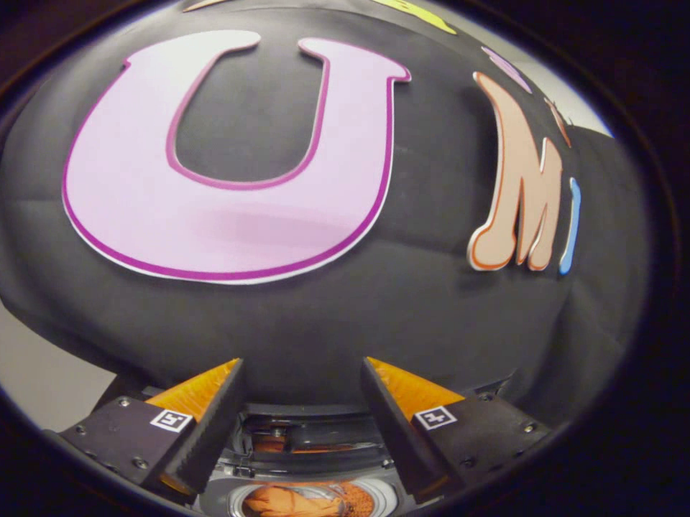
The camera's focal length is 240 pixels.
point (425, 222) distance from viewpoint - 7 inches
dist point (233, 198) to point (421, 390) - 6 inches
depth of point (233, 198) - 5 inches
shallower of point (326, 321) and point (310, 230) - Point (310, 230)
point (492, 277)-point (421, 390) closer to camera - Point (421, 390)
